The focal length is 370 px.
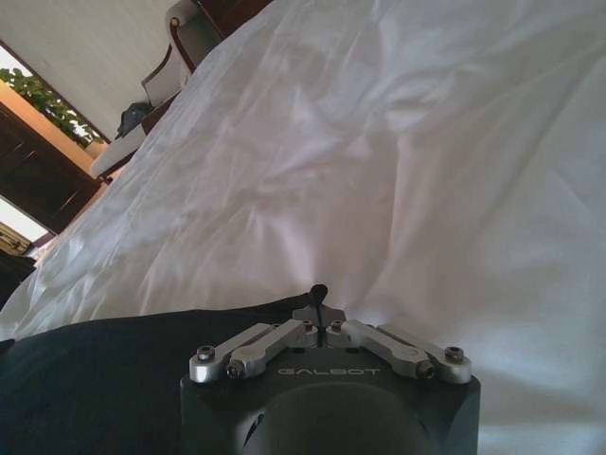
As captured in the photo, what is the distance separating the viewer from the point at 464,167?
8.94 inches

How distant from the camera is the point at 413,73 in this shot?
350mm

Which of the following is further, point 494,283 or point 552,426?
point 494,283

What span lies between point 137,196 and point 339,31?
1.351ft

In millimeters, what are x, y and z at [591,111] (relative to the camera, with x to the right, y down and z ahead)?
(155, -63, 194)

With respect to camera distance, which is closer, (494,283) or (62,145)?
(494,283)

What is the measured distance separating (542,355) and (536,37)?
0.241m

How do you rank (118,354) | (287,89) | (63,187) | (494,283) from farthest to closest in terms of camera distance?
(63,187) > (287,89) > (118,354) > (494,283)

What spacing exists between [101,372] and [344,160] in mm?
267

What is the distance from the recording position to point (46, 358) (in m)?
0.346

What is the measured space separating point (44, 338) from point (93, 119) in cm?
441.9

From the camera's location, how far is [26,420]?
303 mm

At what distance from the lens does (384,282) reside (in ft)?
0.688

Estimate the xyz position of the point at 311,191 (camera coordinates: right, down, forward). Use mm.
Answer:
(12, -35, 329)

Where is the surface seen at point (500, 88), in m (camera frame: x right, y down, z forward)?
(0.140, -0.099, 0.256)

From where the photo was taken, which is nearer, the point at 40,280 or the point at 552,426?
the point at 552,426

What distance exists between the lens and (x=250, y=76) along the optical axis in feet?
2.373

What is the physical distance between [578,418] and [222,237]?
0.987 ft

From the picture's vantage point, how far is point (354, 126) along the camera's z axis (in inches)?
14.42

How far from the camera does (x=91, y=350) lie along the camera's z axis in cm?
32.1

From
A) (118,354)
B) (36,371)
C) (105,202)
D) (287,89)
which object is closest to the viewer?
(118,354)

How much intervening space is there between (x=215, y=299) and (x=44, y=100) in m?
5.597

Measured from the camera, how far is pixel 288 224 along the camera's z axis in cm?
31.3
